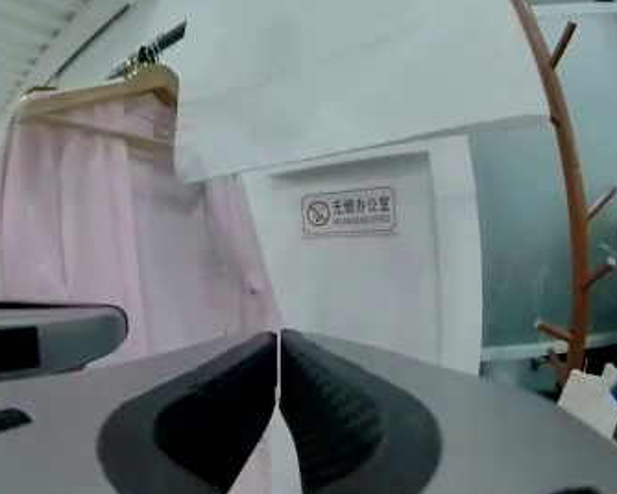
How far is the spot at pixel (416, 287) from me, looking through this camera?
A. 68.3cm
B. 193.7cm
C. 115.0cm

A

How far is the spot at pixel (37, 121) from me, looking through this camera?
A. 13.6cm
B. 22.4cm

B

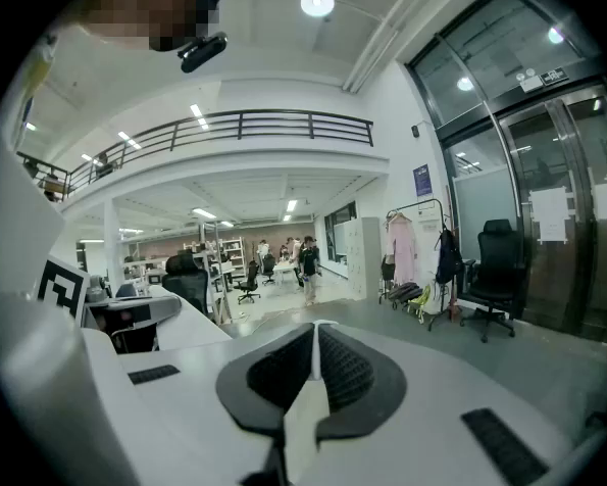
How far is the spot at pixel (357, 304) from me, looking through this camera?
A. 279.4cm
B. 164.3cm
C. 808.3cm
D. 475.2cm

A

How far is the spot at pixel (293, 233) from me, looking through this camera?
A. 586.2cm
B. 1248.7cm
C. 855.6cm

A

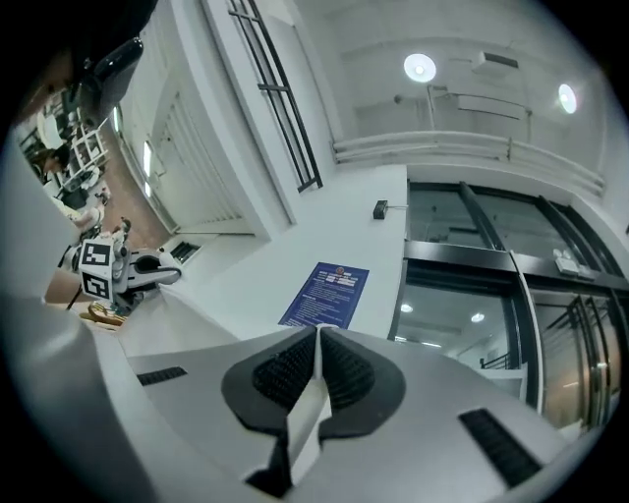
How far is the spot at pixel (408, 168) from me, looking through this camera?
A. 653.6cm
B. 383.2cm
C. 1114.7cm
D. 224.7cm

D

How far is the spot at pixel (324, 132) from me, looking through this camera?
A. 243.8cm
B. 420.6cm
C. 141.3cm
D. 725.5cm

A

